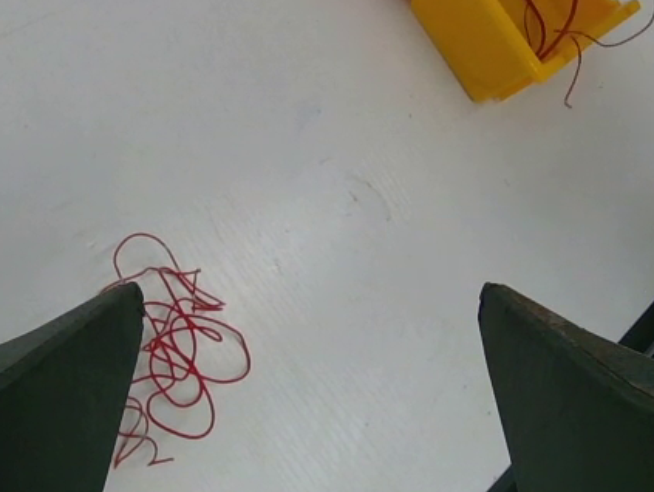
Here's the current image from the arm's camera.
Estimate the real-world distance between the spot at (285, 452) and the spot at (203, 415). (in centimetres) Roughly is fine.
~6 centimetres
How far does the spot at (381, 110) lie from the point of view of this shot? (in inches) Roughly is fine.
~18 inches
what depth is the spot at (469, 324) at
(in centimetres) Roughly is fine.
~47 centimetres
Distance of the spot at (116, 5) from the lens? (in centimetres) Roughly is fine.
~39 centimetres
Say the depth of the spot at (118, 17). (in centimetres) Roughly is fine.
~39 centimetres
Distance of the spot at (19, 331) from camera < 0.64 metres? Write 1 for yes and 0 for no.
1
